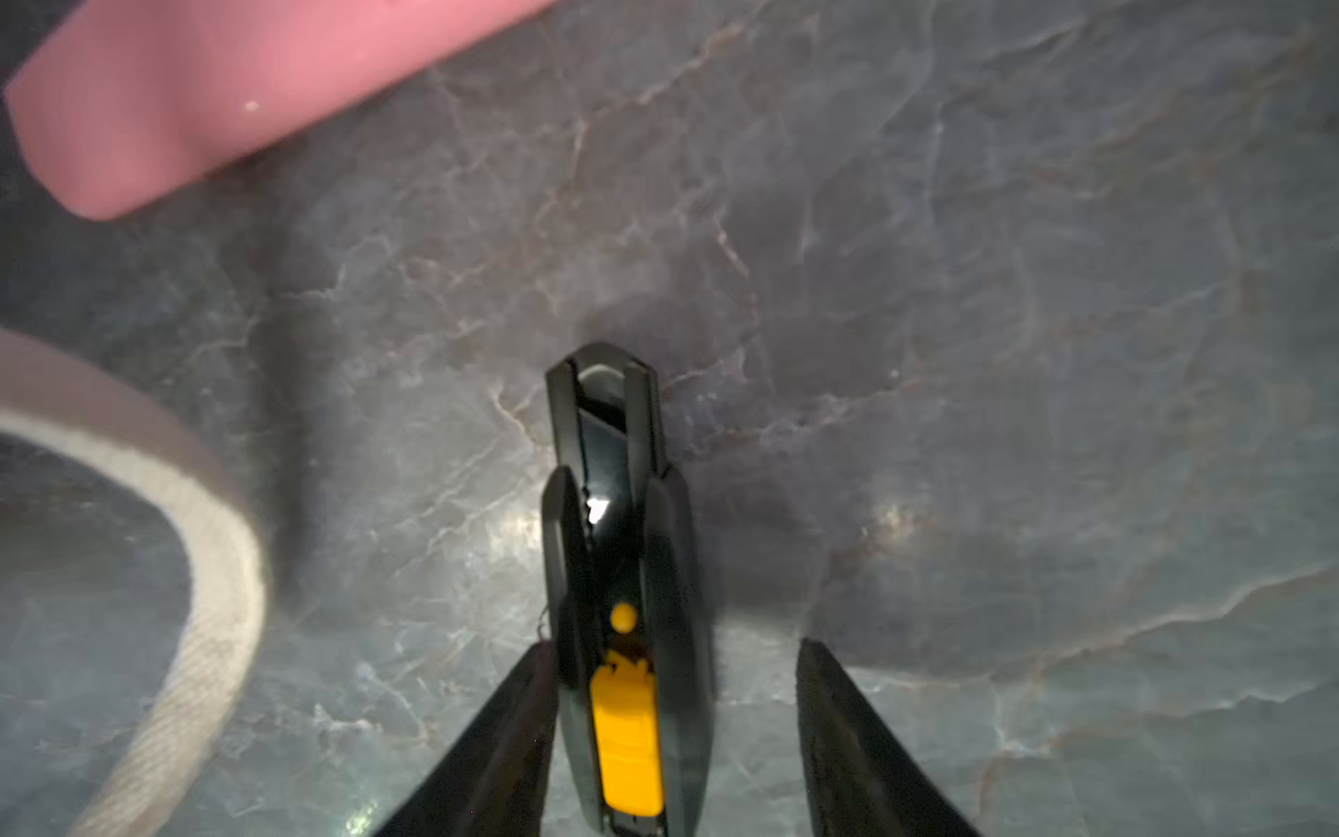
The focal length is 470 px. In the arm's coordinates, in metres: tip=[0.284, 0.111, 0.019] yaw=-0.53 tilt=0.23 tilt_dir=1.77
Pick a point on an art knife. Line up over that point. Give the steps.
Art knife: pixel (623, 552)
Spot straight below the gripper: (675, 675)
Offset right in the picture: about -0.010 m
Offset up in the picture: about 0.025 m
Picture right, in the arm's axes = (cos(yaw), sin(yaw)) = (cos(-0.53), sin(-0.53)) = (0.863, -0.506)
Picture up, in the arm's axes = (-sin(yaw), cos(yaw)) = (0.506, 0.863)
Move = offset right * picture right + offset up * picture up = -0.010 * (0.863, -0.506) + 0.025 * (0.506, 0.863) = (0.004, 0.027) m
New position = tip + move = (0.284, 0.111) + (0.004, 0.027) = (0.288, 0.138) m
Distance to move = sqrt(0.004^2 + 0.027^2) = 0.027 m
Lined up already (within 0.02 m)? 0.027 >= 0.02, so no
